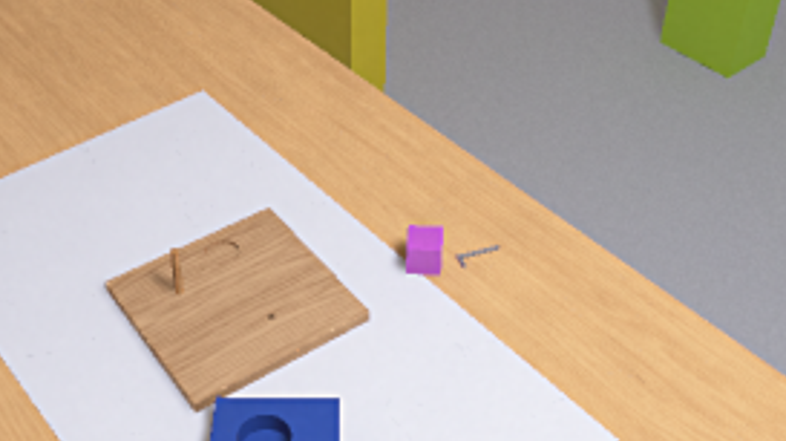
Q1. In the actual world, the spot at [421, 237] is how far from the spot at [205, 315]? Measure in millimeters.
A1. 200 millimetres

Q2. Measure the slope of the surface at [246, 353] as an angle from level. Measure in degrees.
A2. 0°

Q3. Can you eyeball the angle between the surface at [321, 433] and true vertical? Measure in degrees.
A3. 90°

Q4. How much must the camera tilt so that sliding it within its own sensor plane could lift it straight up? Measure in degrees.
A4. 43°

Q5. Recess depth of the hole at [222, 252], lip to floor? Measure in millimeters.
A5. 4 millimetres

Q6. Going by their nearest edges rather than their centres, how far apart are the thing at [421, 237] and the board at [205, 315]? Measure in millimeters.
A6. 58 millimetres

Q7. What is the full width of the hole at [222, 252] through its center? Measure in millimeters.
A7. 32 millimetres

